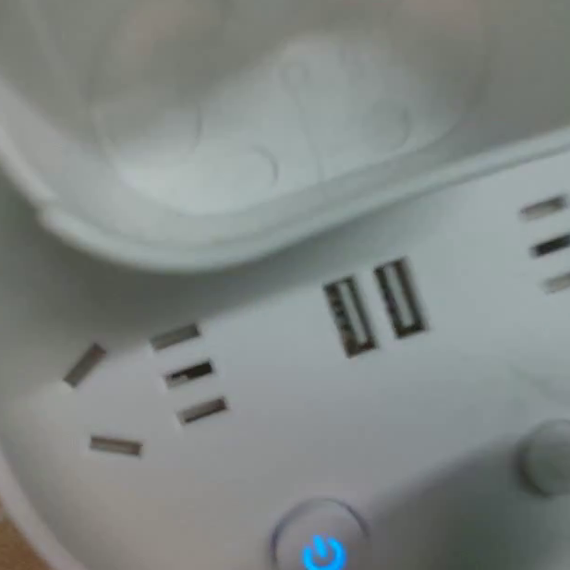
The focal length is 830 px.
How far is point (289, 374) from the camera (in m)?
0.131
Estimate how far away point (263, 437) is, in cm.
13.1
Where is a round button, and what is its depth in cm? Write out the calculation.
Position in the image: (321, 539)
Endpoints: (274, 547), (367, 541)
Apparent span = √((367 − 274)² + (547 − 541)²) = 93 px
Actual span ≈ 1.5 cm
Depth = focal length × actual span / apparent span = 830 × 1.5 / 93 = 13.4 cm
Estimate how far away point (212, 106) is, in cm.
13.0
